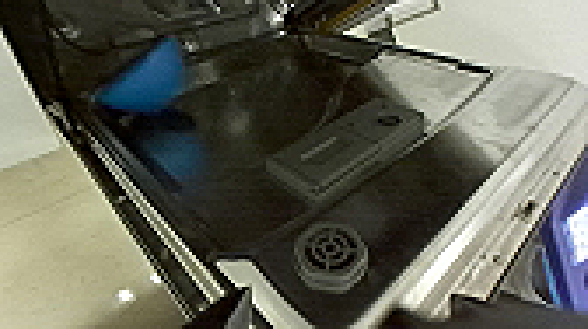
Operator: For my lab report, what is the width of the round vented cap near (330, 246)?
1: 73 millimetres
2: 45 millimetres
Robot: 2
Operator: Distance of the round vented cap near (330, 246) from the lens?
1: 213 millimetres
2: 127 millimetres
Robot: 1
